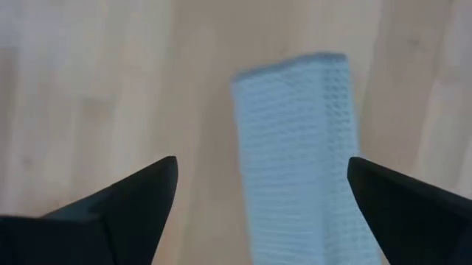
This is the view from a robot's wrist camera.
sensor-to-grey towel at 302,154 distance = 19.2 cm
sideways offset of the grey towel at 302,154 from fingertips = right: 4.3 cm
